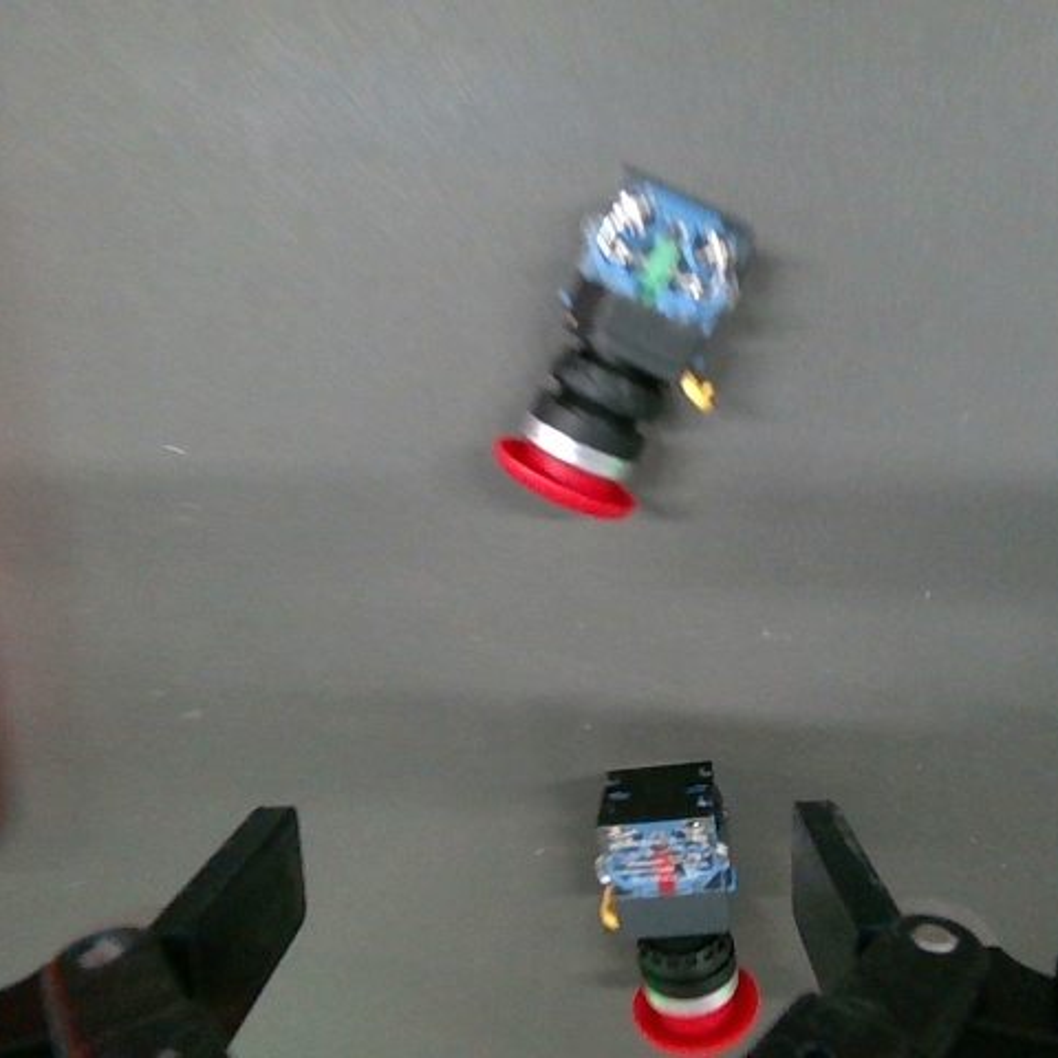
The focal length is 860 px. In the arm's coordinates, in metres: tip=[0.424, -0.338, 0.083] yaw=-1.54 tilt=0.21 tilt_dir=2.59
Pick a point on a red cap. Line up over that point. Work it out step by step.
Red cap: pixel (545, 474)
Going straight down, the gripper lands at: (606, 665)
Offset right in the image ≈ -0.011 m
Offset up in the image ≈ 0.064 m
Image right, in the arm's axes = (cos(yaw), sin(yaw)) = (cos(-1.54), sin(-1.54)) = (0.031, -1.000)
Image up, in the arm's axes = (-sin(yaw), cos(yaw)) = (1.000, 0.031)
Move = offset right · image right + offset up · image up = -0.011 · (0.031, -1.000) + 0.064 · (1.000, 0.031) = (0.064, 0.013) m
Goal = tip + move = (0.424, -0.338) + (0.064, 0.013) = (0.488, -0.325) m
Length of the move = √(0.064² + 0.013²) = 0.065 m
Already lined up (within 0.02 m)? 0.065 ≥ 0.02, so no
